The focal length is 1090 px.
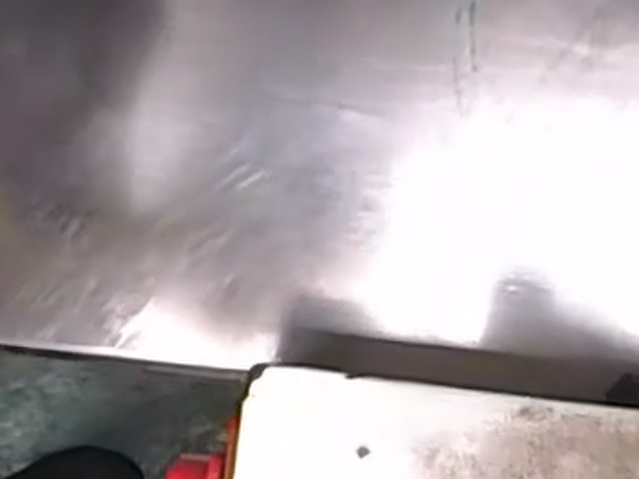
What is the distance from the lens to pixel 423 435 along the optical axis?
0.39 metres

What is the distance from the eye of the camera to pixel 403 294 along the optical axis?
0.56 m

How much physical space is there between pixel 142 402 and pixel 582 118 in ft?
2.57

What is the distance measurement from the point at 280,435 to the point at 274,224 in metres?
0.19

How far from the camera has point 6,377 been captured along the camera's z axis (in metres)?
1.23

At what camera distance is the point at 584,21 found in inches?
22.65

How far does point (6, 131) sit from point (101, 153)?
54mm

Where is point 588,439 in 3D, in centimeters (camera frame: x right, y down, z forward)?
(9.5, 7.1, 39.2)

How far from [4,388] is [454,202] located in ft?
2.67

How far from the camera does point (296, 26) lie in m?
0.57

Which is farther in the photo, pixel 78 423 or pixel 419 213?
pixel 78 423

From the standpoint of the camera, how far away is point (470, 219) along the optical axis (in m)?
0.57

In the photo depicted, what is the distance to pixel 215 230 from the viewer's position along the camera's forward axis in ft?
1.84

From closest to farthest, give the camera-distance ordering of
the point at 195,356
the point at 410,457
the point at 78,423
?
the point at 410,457, the point at 195,356, the point at 78,423

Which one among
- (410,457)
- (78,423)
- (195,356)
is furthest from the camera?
(78,423)

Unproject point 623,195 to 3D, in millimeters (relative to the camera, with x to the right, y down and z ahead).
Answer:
(156, -23, 567)

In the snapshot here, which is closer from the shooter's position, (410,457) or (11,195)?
(410,457)

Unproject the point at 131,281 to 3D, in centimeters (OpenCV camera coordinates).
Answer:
(-9.7, 2.2, 55.6)

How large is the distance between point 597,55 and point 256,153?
0.18 m

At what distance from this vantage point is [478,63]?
573mm

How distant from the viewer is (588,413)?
1.293 ft

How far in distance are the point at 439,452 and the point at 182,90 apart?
10.38 inches

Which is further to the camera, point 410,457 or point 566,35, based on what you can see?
point 566,35
